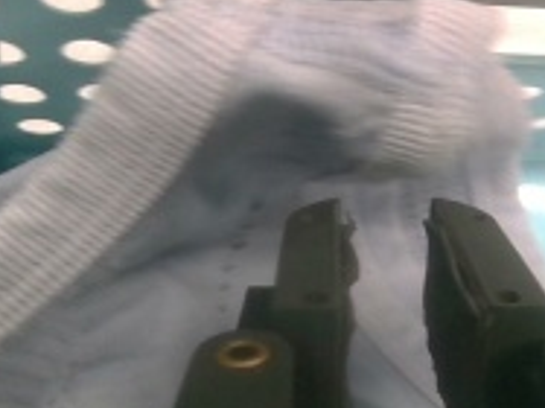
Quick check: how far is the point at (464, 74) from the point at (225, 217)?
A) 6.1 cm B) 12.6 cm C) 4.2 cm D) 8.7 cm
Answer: C)
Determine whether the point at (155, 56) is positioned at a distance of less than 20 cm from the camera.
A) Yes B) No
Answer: A)
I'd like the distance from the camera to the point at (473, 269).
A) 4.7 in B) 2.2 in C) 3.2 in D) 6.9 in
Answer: C)
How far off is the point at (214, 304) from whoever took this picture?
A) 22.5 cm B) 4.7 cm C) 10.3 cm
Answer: C)
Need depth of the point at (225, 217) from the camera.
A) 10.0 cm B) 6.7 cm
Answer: A)
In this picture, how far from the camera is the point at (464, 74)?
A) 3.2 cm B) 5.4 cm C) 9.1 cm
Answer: C)
